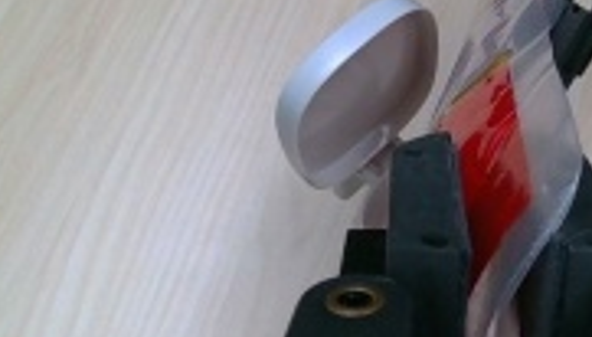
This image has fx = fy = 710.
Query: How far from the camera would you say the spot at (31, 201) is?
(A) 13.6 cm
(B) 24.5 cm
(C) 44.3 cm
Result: C
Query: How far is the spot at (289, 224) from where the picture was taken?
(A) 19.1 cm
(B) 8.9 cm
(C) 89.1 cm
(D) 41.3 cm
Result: D
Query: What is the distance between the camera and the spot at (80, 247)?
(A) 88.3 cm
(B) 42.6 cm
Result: B
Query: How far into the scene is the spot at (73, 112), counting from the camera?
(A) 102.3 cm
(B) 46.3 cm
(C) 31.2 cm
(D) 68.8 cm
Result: B
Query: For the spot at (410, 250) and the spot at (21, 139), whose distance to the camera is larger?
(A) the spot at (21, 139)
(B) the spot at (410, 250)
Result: A
